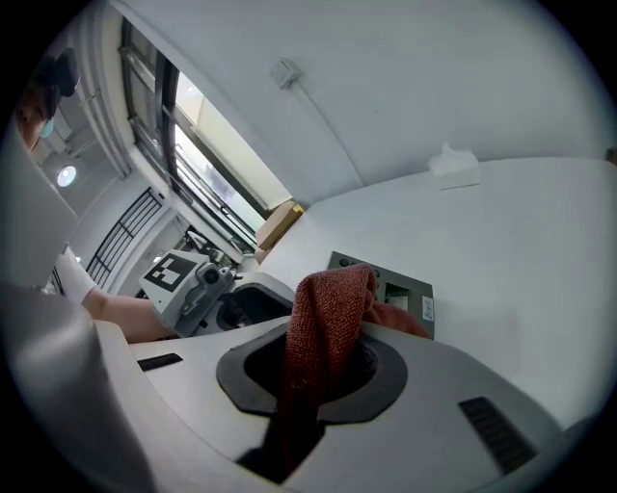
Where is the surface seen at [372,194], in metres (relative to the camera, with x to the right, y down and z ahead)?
(0.191, -0.158, 0.434)

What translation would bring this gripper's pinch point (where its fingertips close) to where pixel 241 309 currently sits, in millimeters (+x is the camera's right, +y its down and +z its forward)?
(-85, 31, 61)

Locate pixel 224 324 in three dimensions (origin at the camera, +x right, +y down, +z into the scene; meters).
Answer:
(-0.094, 0.086, 0.130)

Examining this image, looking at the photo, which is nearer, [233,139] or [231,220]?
[233,139]

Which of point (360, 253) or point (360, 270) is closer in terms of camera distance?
point (360, 270)

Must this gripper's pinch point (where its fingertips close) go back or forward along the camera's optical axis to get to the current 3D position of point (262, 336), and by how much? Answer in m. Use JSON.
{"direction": "back", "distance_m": 0.038}

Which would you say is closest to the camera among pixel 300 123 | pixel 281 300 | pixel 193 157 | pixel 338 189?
pixel 281 300

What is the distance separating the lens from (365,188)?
0.497 m

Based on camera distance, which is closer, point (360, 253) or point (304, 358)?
point (304, 358)

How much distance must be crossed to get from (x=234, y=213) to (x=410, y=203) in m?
2.248

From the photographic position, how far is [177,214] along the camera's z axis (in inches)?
118.55

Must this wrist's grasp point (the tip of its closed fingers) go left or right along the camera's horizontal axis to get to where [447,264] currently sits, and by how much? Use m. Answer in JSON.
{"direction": "right", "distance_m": 0.205}

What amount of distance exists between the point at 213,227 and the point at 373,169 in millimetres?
3746

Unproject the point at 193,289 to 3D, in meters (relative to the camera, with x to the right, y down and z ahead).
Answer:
(-0.140, 0.053, 0.139)

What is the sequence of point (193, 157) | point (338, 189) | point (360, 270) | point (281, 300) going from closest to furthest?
1. point (360, 270)
2. point (281, 300)
3. point (338, 189)
4. point (193, 157)

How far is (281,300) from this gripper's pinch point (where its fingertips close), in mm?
55

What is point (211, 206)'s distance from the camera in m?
2.224

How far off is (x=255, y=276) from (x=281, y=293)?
0.045 m

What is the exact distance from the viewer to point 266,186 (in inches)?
50.70

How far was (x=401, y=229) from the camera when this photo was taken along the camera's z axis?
271mm

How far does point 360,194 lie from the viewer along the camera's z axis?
49.0 cm

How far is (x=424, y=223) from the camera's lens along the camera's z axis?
239mm

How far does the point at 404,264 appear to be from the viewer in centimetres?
22.1

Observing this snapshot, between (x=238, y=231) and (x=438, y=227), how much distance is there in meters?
2.741

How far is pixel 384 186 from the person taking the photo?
0.427m

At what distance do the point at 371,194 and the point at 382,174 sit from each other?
0.391ft

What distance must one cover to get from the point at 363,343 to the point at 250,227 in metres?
2.316
